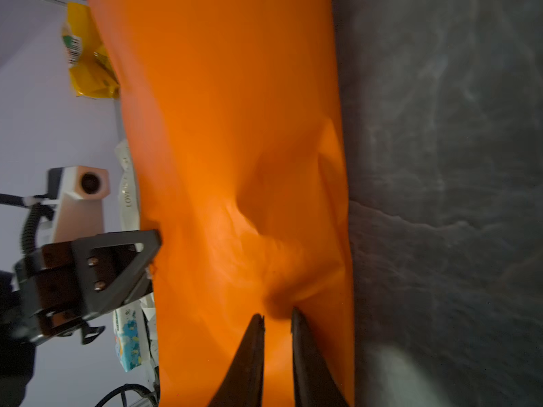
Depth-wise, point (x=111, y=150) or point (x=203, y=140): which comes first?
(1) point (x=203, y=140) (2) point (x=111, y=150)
1
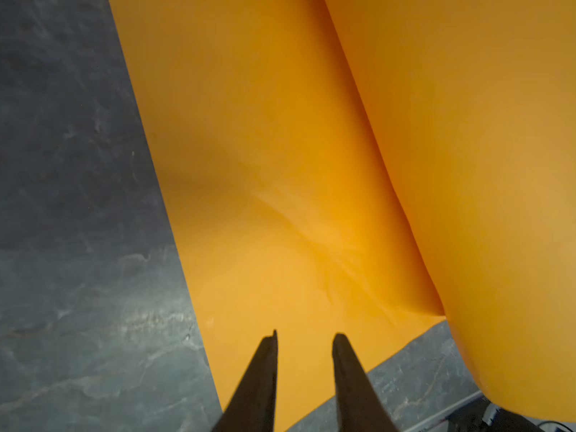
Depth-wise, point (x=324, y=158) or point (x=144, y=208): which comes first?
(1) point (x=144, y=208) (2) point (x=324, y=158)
1
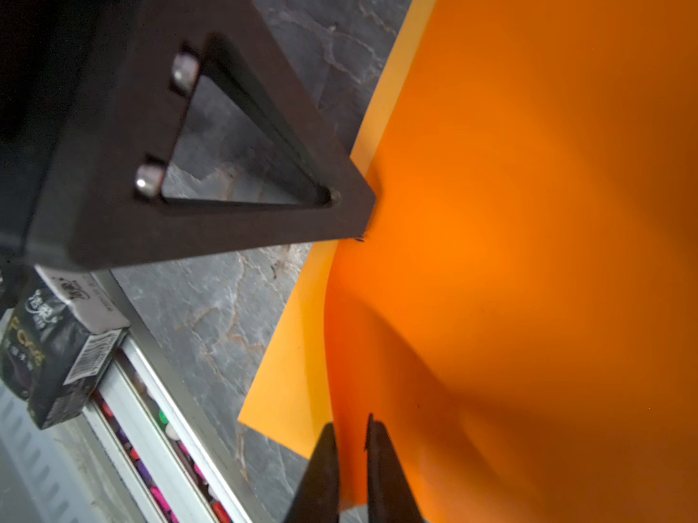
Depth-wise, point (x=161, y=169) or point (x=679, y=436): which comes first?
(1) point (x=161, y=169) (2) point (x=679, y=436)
1
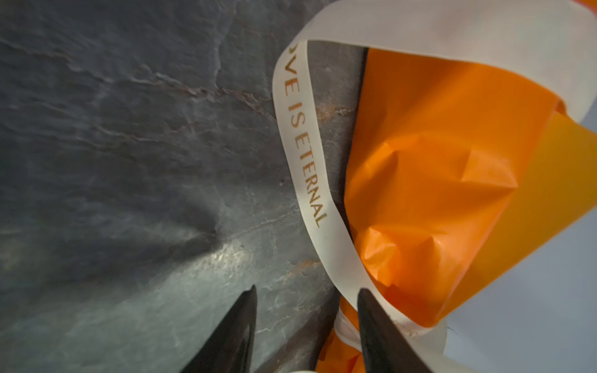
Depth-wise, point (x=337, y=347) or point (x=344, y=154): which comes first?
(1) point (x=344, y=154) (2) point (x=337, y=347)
1
